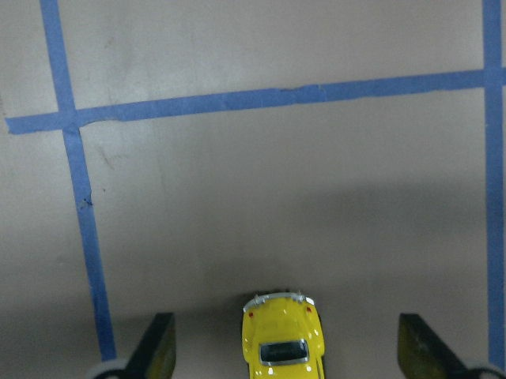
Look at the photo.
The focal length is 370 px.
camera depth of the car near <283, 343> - 19.4cm
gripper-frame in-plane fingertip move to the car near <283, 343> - 0.3cm to the right, then 2.7cm down
